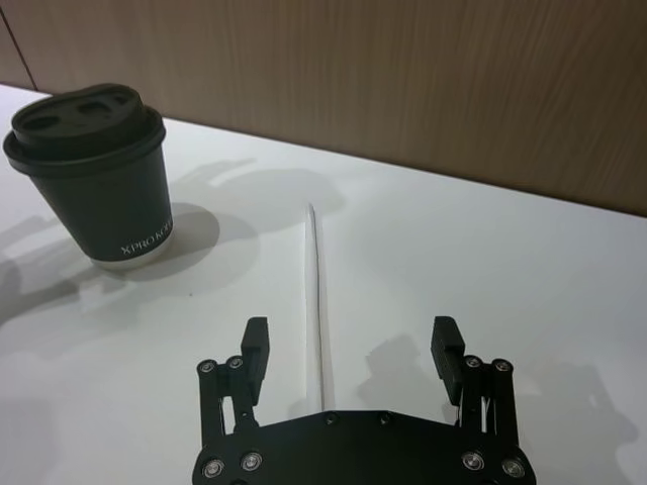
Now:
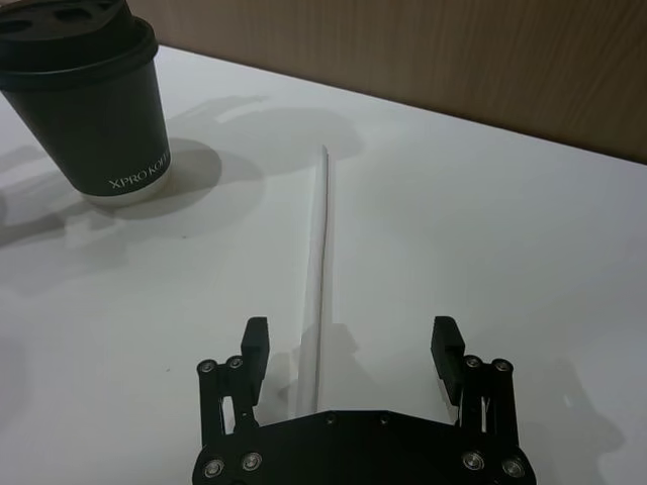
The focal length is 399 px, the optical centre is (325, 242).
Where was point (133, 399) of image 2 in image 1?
[159, 447]
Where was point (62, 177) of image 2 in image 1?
[73, 245]
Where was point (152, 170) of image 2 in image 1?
[158, 235]
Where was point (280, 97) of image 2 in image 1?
[266, 160]
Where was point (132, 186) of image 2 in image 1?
[141, 250]
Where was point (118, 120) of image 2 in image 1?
[132, 195]
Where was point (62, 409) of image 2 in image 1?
[92, 463]
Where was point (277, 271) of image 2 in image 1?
[278, 320]
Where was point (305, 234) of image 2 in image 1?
[301, 285]
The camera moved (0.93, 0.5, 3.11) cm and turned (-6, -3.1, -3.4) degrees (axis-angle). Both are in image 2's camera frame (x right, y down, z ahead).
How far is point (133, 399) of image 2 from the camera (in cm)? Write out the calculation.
Same point in image 1: (159, 447)
Lens distortion: small
Corrected for the turn = (159, 447) rotated by (6, 3.1, 3.4) degrees = (181, 384)
Parallax in x = 181 - 133 = 48 px
Pixels from centre = 181 - 325 = -144 px
Depth = (focal length * move right - pixels from centre * move ahead) / parallax = (399 * 0.93 - (-144) * 3.11) / 48 = (371.07 - (-447.84)) / 48 = 818.91 / 48 = 17.1 cm
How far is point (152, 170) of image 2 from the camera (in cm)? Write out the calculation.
Same point in image 1: (158, 235)
Lens distortion: small
Corrected for the turn = (158, 235) rotated by (6, 3.1, 3.4) degrees = (183, 184)
Parallax in x = 183 - 152 = 31 px
Pixels from centre = 183 - 325 = -142 px
Depth = (focal length * move right - pixels from centre * move ahead) / parallax = (399 * 0.93 - (-142) * 3.11) / 31 = (371.07 - (-441.62)) / 31 = 812.69 / 31 = 26.2 cm
